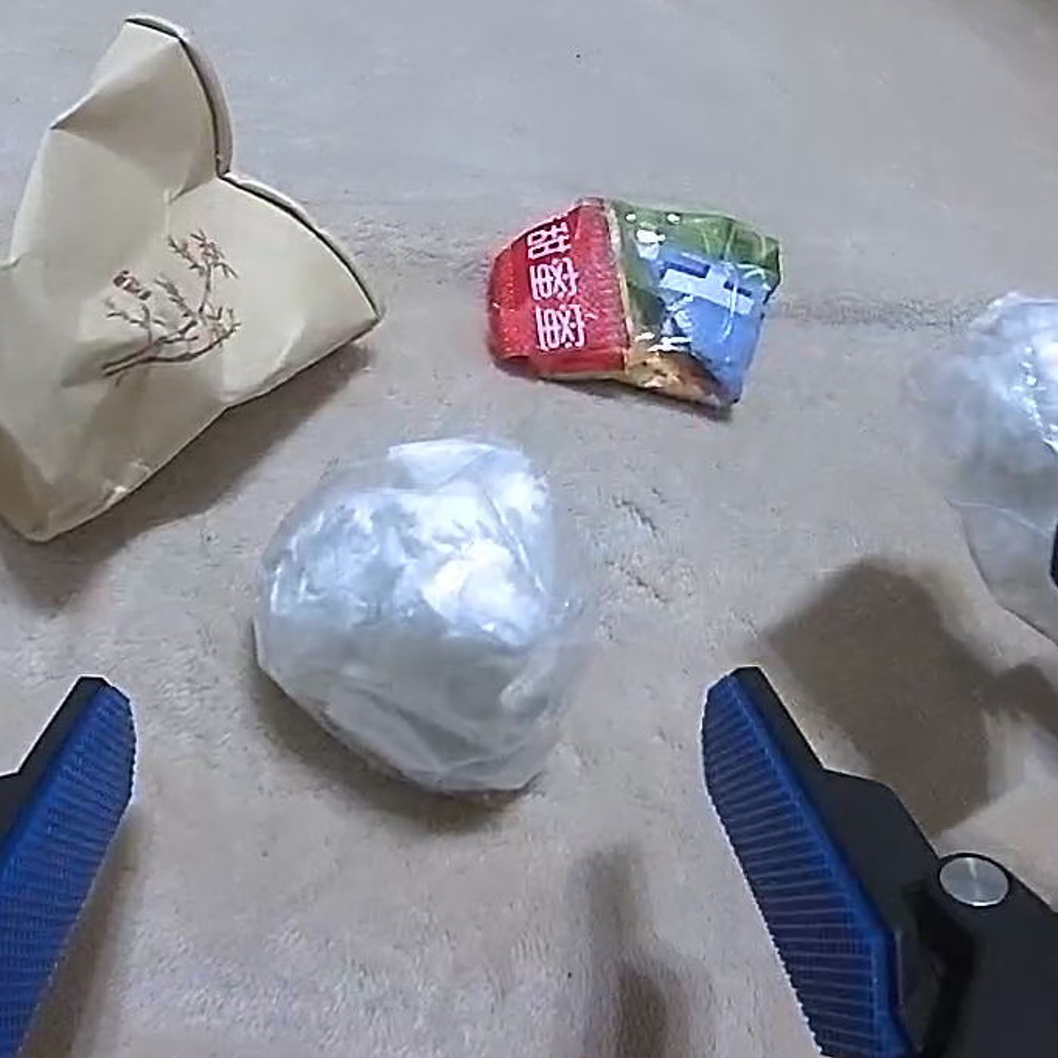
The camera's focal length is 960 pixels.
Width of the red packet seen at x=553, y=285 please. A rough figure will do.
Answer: Just about 3 centimeters.
